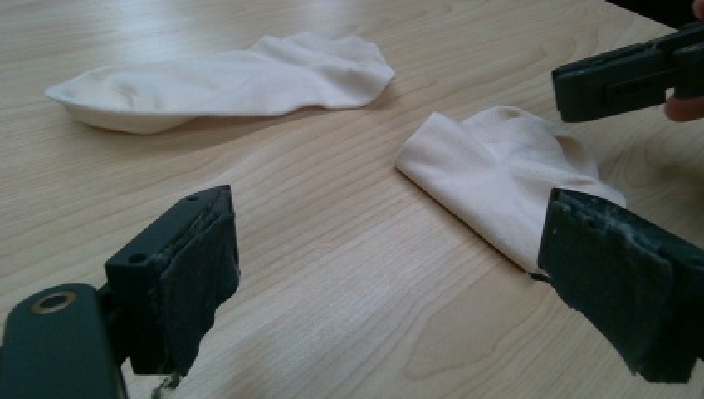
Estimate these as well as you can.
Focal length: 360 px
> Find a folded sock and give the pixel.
(505, 178)
